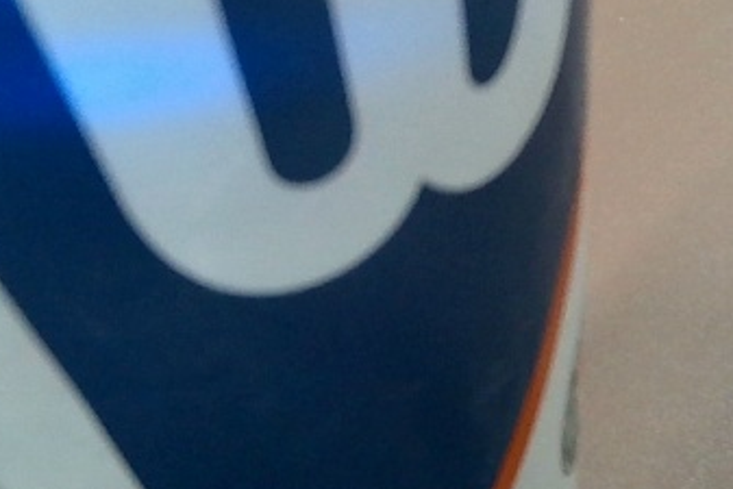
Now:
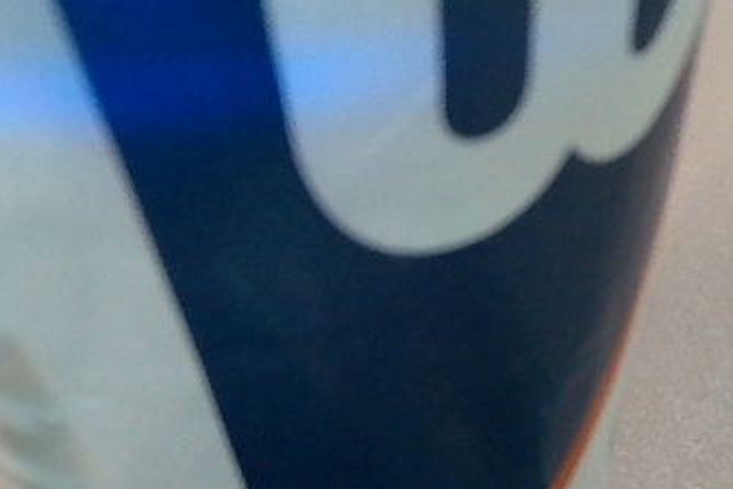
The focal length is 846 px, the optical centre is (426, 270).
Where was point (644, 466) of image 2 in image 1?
out of view
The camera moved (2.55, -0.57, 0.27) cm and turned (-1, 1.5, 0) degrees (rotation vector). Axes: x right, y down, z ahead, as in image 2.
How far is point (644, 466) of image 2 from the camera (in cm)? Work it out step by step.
In image 1: out of view, so can't triangulate
Depth: about 21.4 cm
